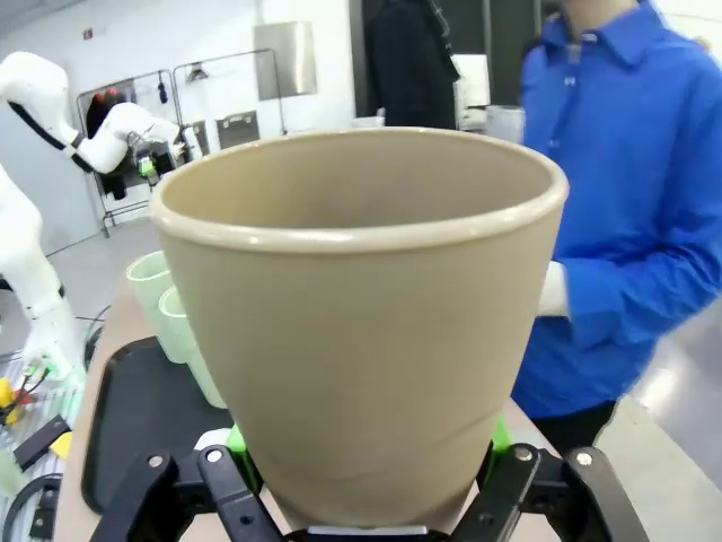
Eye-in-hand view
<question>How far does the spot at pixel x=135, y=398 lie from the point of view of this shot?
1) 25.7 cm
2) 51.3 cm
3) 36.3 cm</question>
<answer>2</answer>
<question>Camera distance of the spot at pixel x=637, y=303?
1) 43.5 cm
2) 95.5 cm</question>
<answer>1</answer>
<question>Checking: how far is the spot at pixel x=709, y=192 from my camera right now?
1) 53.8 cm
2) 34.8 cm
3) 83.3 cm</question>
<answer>2</answer>
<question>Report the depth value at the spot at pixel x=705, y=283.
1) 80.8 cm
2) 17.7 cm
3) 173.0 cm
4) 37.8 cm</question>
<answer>4</answer>
